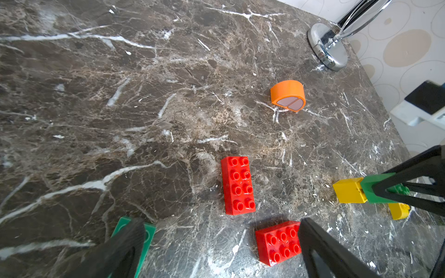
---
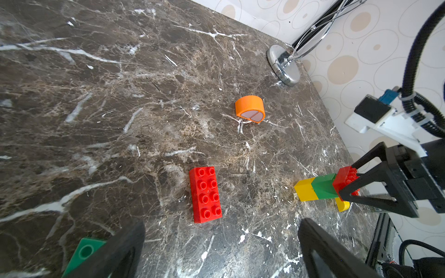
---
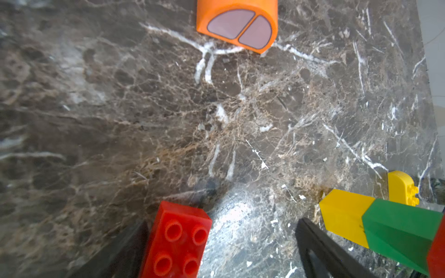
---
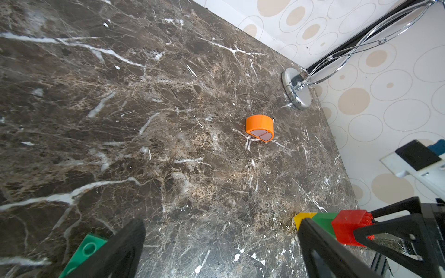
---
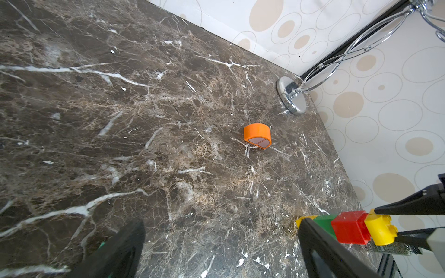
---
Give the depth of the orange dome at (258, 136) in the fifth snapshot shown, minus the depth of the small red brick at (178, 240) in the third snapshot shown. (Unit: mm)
240 mm
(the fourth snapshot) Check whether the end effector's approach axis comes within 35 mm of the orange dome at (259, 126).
No
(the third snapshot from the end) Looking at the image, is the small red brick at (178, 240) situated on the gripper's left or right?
Left
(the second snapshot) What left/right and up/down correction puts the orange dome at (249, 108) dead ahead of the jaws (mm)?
58 mm right; 2 mm up
